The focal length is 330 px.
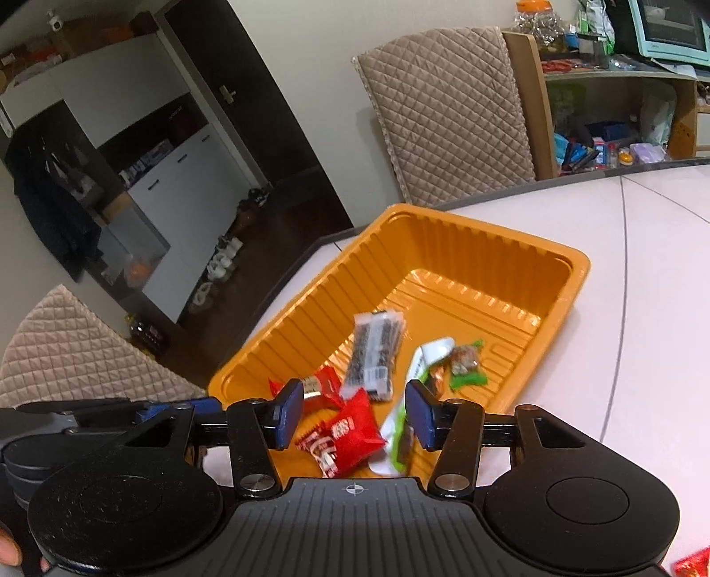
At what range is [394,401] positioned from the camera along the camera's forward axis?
26.8 centimetres

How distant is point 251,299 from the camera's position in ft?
6.139

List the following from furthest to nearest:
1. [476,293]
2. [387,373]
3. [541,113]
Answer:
[541,113], [476,293], [387,373]

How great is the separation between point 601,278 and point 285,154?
2905mm

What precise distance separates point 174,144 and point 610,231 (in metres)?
2.794

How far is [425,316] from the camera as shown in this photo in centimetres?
31.8

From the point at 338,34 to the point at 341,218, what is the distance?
126.2 centimetres

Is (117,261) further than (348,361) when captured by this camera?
Yes

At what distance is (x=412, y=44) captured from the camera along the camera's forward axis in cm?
68.4

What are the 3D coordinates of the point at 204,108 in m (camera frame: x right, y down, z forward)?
(-1.294, -1.720, 2.291)

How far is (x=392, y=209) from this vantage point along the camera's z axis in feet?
1.116

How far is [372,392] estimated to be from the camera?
263mm

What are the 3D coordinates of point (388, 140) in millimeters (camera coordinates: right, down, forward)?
(99, -489, 883)

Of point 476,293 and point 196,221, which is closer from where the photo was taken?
point 476,293

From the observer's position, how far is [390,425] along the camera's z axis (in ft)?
0.771

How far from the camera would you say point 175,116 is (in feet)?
6.877

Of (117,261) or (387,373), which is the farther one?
(117,261)

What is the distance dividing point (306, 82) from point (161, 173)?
147.0 cm

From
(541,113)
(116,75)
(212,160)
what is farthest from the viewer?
(212,160)

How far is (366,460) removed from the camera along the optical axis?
243mm

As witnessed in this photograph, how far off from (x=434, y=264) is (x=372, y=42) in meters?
0.956

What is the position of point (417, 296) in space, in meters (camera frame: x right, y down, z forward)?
(0.065, -0.011, 0.338)

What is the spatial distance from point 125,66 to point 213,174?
1.225 m
